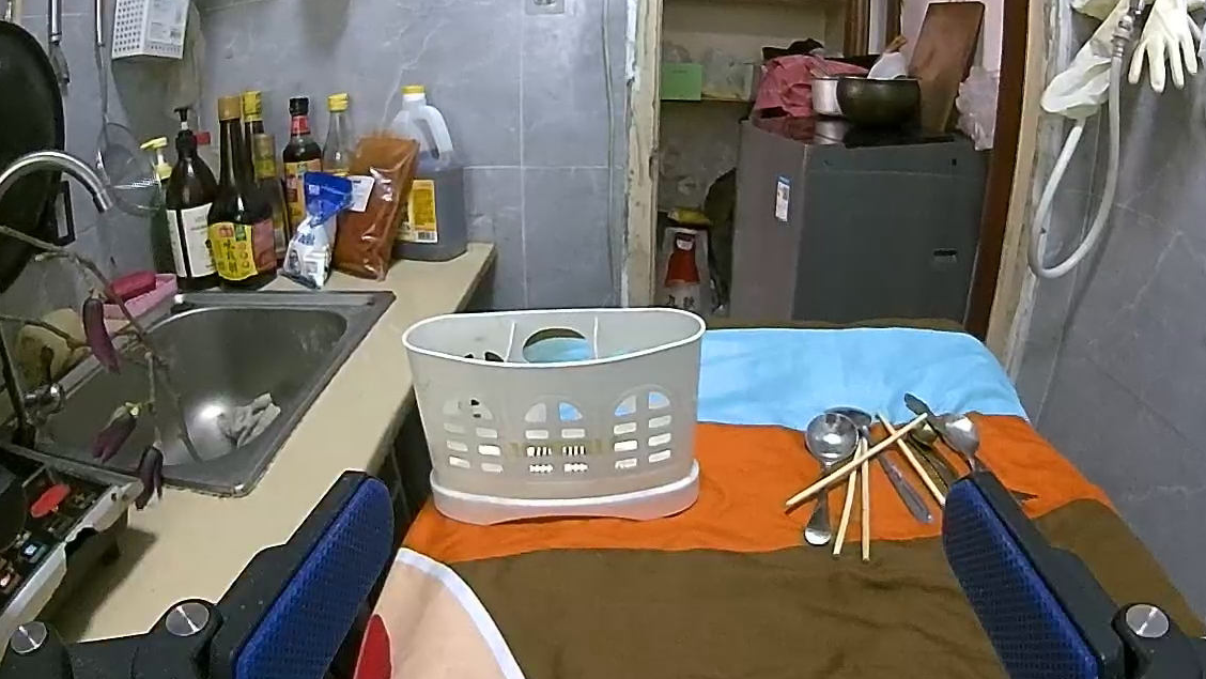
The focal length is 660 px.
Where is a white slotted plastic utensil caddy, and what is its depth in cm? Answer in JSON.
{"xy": [554, 415], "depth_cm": 38.5}
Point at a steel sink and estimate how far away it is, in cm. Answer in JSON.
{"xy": [252, 351], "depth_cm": 75.3}
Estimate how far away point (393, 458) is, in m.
0.509
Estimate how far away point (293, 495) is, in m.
0.410
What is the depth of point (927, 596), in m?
0.341
